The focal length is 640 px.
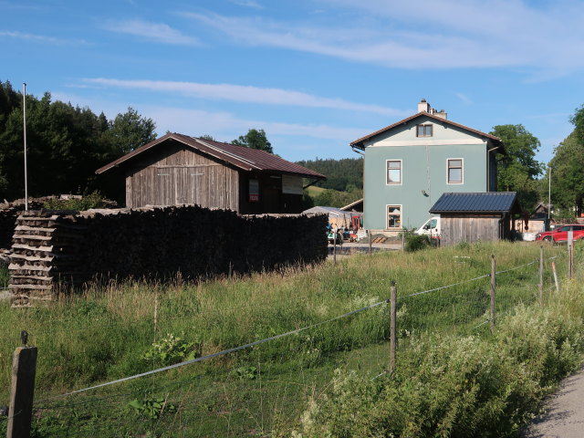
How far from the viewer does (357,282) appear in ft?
45.5

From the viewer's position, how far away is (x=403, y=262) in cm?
1898

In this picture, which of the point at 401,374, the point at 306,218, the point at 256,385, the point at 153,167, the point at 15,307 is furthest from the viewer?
the point at 153,167

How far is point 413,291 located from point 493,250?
1105cm

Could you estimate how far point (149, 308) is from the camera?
400 inches

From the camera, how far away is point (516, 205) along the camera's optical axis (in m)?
35.1

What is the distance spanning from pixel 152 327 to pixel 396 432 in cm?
498

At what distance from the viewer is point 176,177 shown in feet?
102

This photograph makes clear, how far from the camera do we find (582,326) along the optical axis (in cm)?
971

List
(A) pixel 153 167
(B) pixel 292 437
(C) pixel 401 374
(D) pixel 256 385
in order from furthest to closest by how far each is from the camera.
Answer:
(A) pixel 153 167 → (D) pixel 256 385 → (C) pixel 401 374 → (B) pixel 292 437

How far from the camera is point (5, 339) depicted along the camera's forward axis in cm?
838

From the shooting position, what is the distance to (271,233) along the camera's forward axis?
2017cm

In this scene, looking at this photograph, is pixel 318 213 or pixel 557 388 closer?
pixel 557 388

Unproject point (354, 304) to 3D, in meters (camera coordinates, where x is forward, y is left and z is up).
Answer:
(11.06, -1.08, -1.47)

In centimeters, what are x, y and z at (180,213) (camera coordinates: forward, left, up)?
(1597, 278, 12)

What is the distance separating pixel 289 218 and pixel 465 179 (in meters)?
25.8

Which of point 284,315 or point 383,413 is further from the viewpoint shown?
point 284,315

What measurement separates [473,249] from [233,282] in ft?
41.3

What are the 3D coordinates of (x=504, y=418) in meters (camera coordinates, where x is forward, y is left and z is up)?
(5.95, -1.96, -1.84)

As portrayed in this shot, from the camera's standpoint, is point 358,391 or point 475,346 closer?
point 358,391

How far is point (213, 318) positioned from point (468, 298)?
258 inches

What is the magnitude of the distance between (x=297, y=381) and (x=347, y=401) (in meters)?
2.72

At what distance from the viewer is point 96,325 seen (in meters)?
9.03
